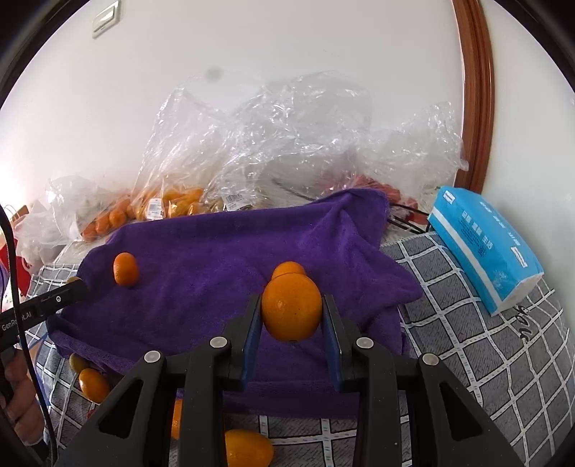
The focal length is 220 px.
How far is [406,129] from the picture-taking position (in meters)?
0.32

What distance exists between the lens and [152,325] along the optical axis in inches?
6.84

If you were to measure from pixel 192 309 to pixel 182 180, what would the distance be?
0.755ft

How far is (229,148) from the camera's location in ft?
0.99

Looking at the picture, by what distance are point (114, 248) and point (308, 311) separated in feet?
0.96

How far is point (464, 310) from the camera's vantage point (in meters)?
0.15

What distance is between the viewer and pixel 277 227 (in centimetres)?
26.5

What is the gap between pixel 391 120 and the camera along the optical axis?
0.34 metres

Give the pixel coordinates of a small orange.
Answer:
[288,268]

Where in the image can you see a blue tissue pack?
(485,248)

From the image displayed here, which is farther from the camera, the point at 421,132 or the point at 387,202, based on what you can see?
the point at 421,132

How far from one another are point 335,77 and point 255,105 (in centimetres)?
20.3

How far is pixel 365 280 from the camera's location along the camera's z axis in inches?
6.59

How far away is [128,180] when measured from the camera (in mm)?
388

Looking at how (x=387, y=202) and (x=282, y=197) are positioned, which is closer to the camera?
(x=387, y=202)

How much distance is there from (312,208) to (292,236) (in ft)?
0.14

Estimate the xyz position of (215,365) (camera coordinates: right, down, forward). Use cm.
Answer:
(-2.6, 4.1, 6.4)

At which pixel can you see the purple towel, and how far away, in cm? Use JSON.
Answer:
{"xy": [216, 259], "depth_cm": 24.5}

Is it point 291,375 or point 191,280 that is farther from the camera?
point 191,280

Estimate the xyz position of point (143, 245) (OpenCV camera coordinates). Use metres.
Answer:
(-0.208, 0.001, 0.261)
